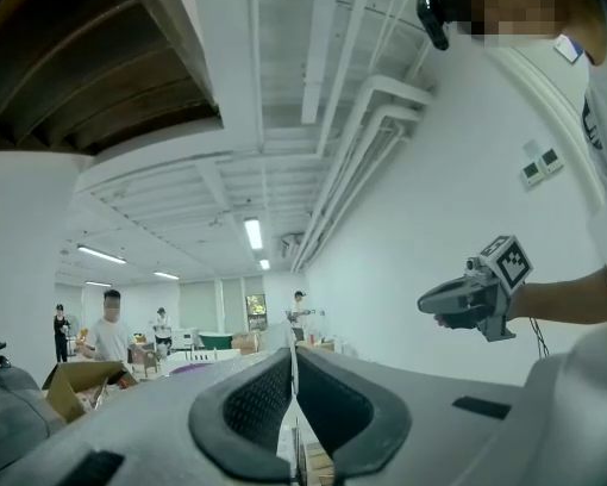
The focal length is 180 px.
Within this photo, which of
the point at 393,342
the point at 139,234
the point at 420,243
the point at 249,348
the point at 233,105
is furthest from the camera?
the point at 249,348

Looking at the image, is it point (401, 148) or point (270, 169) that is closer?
point (401, 148)

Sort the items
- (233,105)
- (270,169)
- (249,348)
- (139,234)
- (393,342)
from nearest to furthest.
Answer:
(233,105)
(393,342)
(270,169)
(139,234)
(249,348)

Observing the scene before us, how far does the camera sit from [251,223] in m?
2.352

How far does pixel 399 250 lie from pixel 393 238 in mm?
140

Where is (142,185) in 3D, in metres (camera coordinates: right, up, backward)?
(-1.852, 0.724, -1.606)

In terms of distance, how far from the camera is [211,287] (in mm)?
4984

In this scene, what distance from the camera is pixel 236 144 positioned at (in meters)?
1.271

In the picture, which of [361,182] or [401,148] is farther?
[361,182]

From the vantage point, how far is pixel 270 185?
222.4 cm

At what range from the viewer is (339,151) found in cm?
141.3

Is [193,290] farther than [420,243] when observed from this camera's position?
Yes

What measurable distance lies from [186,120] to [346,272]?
271.9 cm

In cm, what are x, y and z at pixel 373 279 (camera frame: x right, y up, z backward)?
(83.2, -42.1, -205.8)

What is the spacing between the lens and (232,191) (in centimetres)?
219.4

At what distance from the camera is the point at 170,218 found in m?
2.444

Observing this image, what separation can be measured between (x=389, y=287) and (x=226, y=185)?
219.2 centimetres

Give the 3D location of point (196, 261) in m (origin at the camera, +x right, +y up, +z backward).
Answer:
(-2.896, -0.469, -4.391)

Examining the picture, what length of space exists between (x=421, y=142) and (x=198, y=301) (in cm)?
596.2

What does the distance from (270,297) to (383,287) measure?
363.9cm

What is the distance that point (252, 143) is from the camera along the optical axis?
130.2cm

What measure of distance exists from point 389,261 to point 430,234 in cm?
59.4

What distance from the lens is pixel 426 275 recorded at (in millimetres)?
1254
